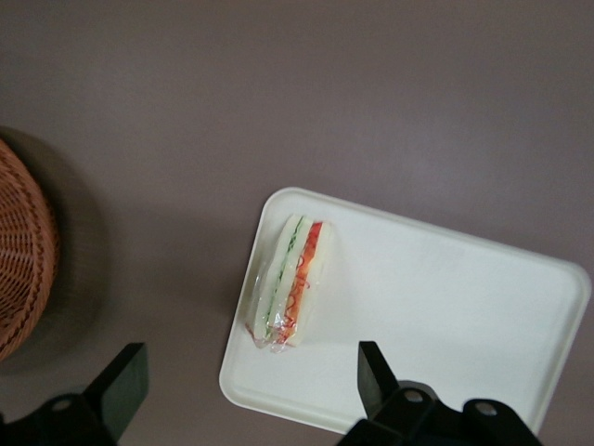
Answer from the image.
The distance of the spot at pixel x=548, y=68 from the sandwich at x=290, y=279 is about 352 mm.
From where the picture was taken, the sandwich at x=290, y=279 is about 365 mm away.
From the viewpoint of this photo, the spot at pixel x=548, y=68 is 380 mm away.
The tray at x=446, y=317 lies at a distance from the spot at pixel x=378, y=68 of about 288 mm.
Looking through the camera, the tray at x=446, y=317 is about 411 mm away.
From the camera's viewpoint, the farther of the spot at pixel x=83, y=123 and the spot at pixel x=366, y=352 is the spot at pixel x=83, y=123.
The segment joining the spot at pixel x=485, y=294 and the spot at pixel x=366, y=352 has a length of 332 mm.
